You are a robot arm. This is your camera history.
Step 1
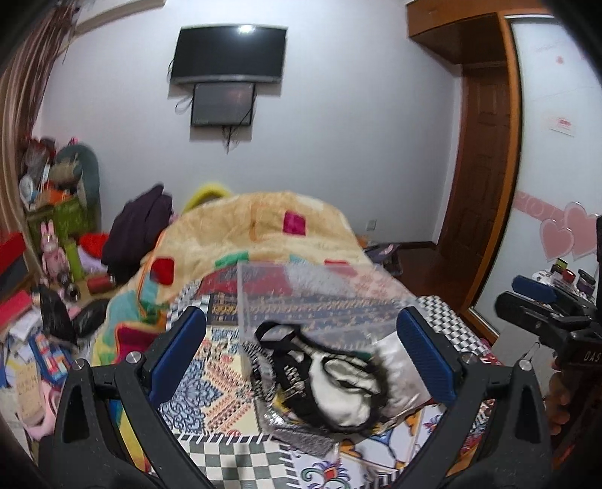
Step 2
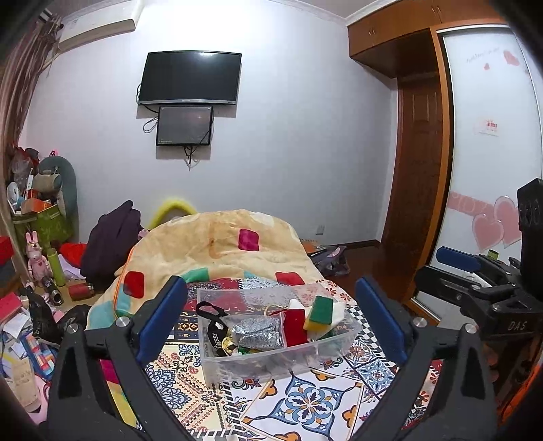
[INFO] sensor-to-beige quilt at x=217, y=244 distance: 757 mm
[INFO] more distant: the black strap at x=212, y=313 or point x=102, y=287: Point x=102, y=287
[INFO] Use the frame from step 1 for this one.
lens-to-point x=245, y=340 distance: 210 mm
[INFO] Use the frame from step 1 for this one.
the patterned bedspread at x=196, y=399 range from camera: 193 mm
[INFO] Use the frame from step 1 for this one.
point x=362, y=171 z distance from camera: 1704 mm
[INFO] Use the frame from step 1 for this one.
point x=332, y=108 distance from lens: 1435 mm
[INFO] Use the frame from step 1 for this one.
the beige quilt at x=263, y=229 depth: 761 mm
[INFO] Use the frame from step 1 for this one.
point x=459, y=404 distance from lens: 42 mm
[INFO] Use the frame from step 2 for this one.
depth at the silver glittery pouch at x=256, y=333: 259 mm
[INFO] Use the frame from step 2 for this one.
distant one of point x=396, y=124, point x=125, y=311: Point x=396, y=124
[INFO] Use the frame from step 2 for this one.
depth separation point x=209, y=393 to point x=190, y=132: 1067 mm
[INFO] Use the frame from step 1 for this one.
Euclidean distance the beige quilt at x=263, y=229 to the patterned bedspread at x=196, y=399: 609 mm
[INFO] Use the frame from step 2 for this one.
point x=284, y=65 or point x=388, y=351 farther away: Point x=284, y=65
